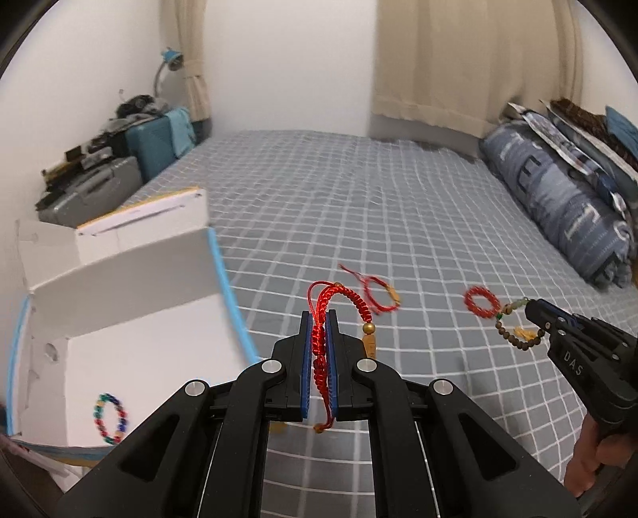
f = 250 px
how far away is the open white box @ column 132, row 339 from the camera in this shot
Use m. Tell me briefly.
The distance from the camera to the open white box @ column 132, row 339 is 0.271 m.
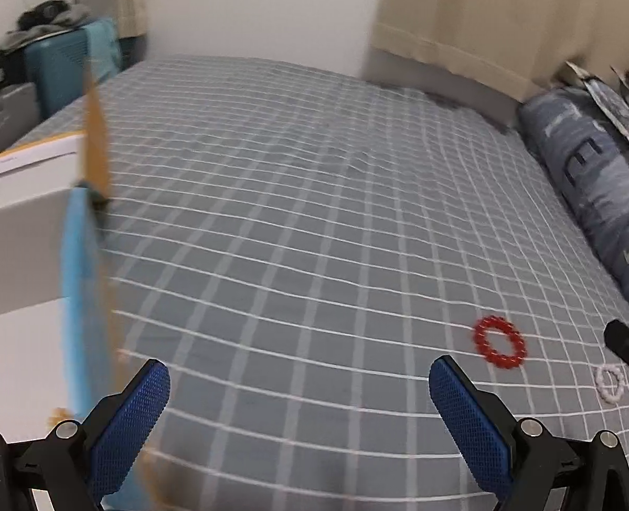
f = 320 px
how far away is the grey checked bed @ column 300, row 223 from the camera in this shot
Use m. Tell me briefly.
The distance from the camera to the grey checked bed @ column 300, row 223 is 0.423 m.
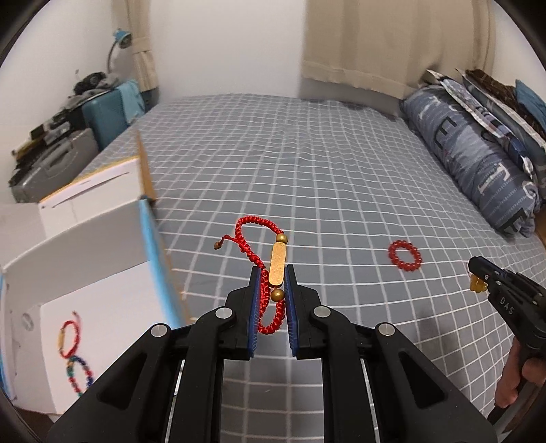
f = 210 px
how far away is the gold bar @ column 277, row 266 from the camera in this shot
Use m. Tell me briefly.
The distance from the camera to the gold bar @ column 277, row 266 is 0.120 m.
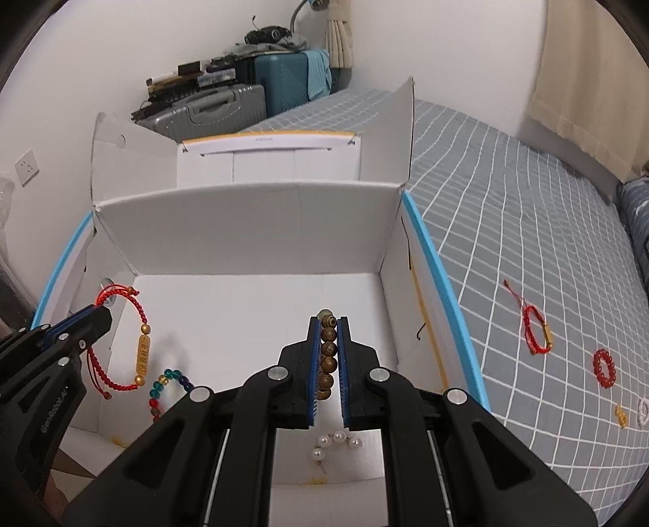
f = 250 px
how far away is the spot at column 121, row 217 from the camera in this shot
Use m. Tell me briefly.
The distance from the camera to the spot at column 121, row 217 is 0.195 m.
